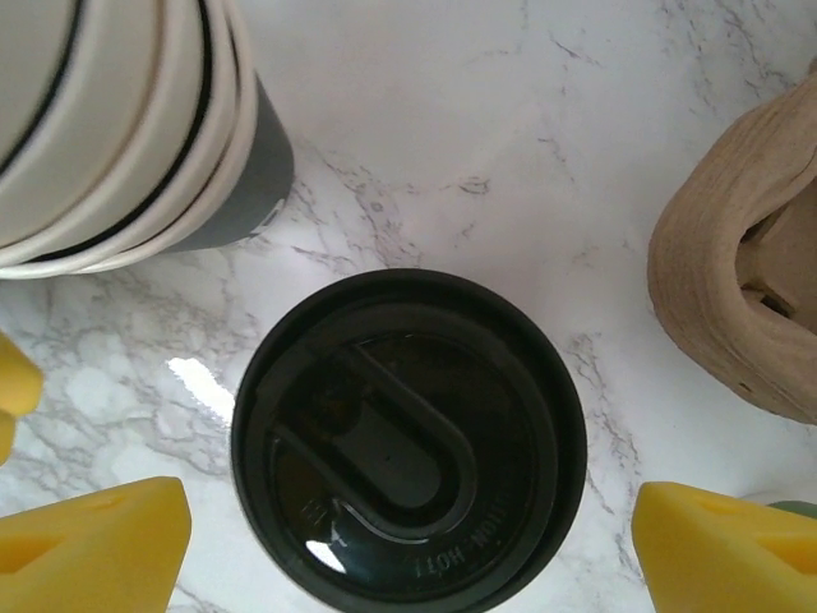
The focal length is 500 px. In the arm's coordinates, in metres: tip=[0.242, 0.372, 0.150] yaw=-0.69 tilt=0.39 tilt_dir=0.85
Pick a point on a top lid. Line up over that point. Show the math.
Top lid: at (409, 466)
Going straight down, the gripper lands at: (410, 468)
Gap right in the image ≈ 0.000 m
Gap up in the image ≈ 0.000 m
Image right, in the arm's axes = (cos(yaw), sin(yaw)) = (cos(-0.69), sin(-0.69)) = (0.771, -0.637)
Image up, in the arm's axes = (-sin(yaw), cos(yaw)) = (0.637, 0.771)
Move = gap right × image right + gap up × image up = 0.000 × (0.771, -0.637) + 0.000 × (0.637, 0.771) = (0.000, 0.000) m
Target = tip + move = (0.242, 0.372) + (0.000, 0.000) = (0.242, 0.372) m
Distance to move = √(0.000² + 0.000²) = 0.000 m
Lined up before moving (within 0.02 m)? 0.000 < 0.02, so yes
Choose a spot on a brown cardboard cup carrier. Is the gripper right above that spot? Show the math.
Brown cardboard cup carrier: at (747, 256)
Going straight down, the gripper lands at: (410, 468)
Gap right in the image ≈ 0.124 m
Gap up in the image ≈ 0.053 m
Image right, in the arm's axes = (cos(yaw), sin(yaw)) = (cos(-0.69), sin(-0.69)) = (0.771, -0.637)
Image up, in the arm's axes = (-sin(yaw), cos(yaw)) = (0.637, 0.771)
Move = gap right × image right + gap up × image up = 0.124 × (0.771, -0.637) + 0.053 × (0.637, 0.771) = (0.129, -0.038) m
Target = tip + move = (0.242, 0.372) + (0.129, -0.038) = (0.371, 0.334) m
Distance to move = √(0.129² + (-0.038)²) = 0.134 m
Lined up (within 0.02 m)? 0.134 ≥ 0.02, so no
